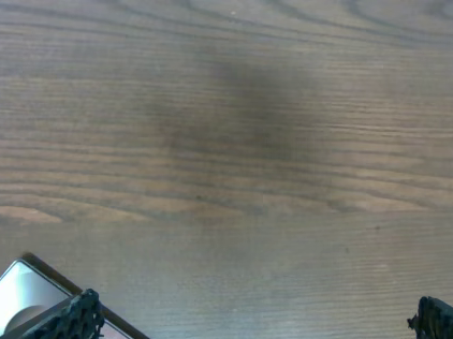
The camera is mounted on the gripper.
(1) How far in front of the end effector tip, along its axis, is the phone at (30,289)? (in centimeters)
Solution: 14.2 centimeters
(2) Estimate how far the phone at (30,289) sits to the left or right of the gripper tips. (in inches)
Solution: left 7.3 inches
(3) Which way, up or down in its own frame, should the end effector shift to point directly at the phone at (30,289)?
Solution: down
